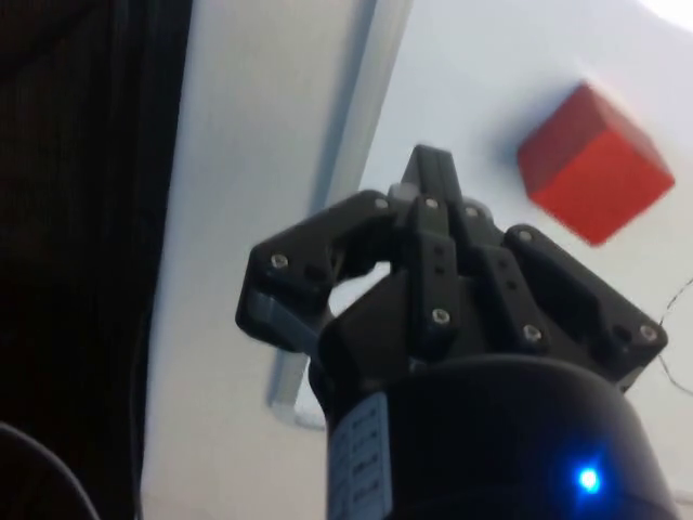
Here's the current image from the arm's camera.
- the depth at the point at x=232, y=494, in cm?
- 62.1 cm
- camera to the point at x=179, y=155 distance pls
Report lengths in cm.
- 39.4 cm
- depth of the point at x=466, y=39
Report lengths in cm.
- 33.6 cm
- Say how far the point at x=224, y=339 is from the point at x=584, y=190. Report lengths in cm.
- 28.4 cm
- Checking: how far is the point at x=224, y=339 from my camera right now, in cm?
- 49.1 cm
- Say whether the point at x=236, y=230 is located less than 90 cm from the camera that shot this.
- yep
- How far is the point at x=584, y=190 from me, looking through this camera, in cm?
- 31.5 cm
